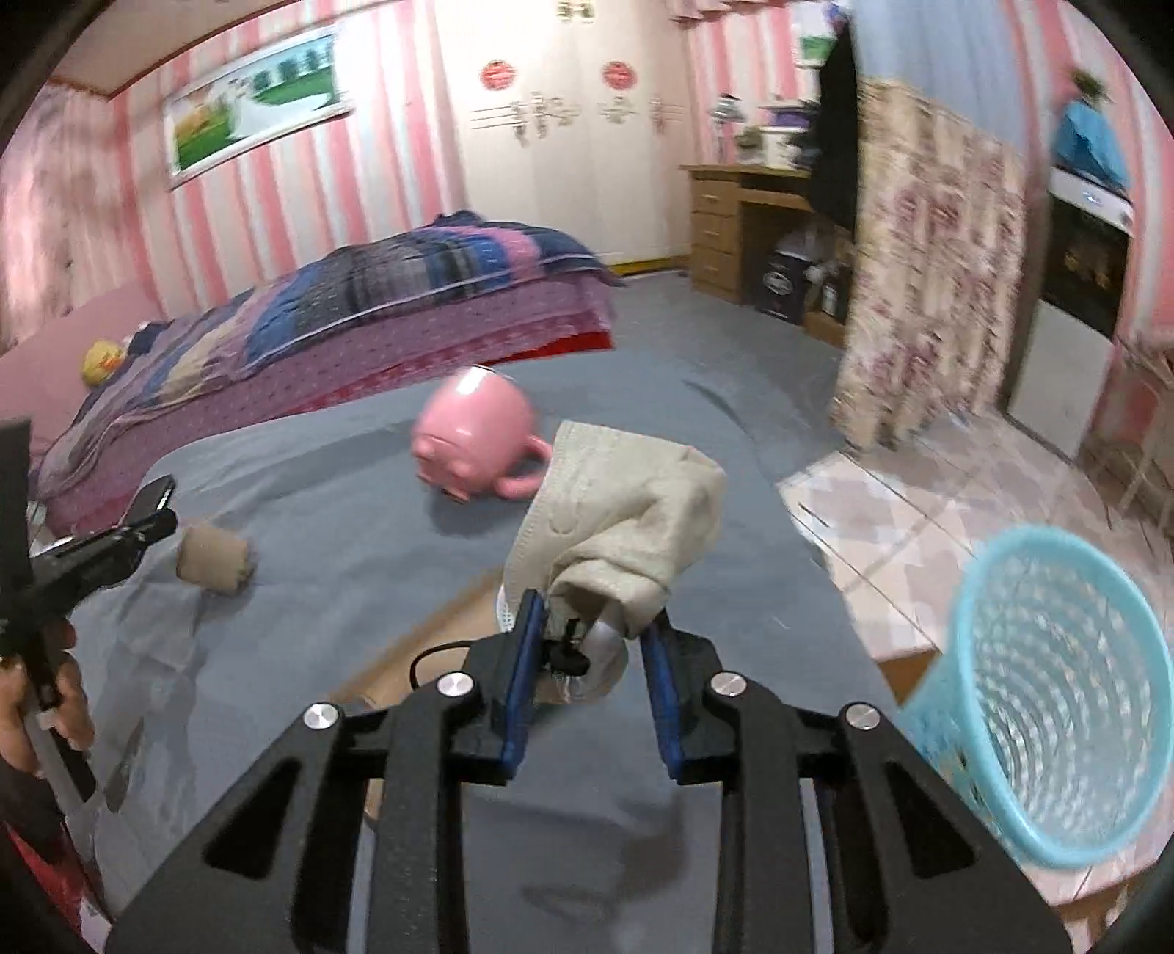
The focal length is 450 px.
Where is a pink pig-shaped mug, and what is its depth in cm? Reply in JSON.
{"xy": [475, 428], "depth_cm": 28.6}
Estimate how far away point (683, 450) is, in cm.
12.0
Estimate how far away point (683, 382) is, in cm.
40.3
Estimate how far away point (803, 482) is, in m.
1.03
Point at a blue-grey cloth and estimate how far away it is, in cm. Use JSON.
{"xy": [593, 853], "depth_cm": 13.4}
